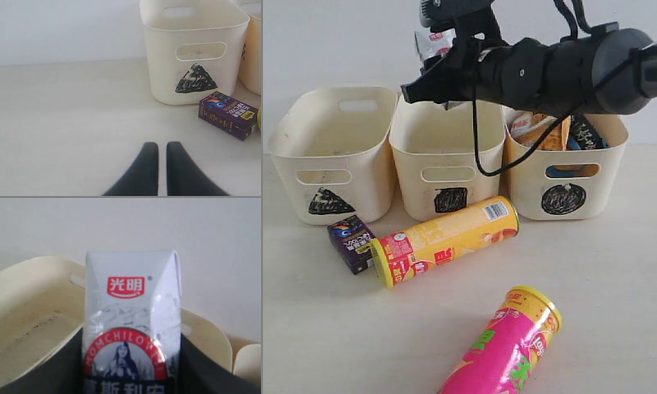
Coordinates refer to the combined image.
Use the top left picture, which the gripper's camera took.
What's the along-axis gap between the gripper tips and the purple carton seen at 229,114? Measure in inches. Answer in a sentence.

The along-axis distance from the fingertips to the purple carton seen at 229,114 works out to 10.5 in.

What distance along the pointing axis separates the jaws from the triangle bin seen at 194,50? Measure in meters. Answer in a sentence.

The triangle bin seen at 194,50 lies ahead of the gripper tips, along the gripper axis, by 0.367 m.

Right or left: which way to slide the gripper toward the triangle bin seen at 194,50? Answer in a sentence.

To line up with the triangle bin seen at 194,50, the gripper must shift right.

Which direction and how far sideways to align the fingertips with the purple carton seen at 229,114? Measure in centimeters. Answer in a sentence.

To line the gripper up with the purple carton seen at 229,114, it needs to move 9.6 cm to the right.

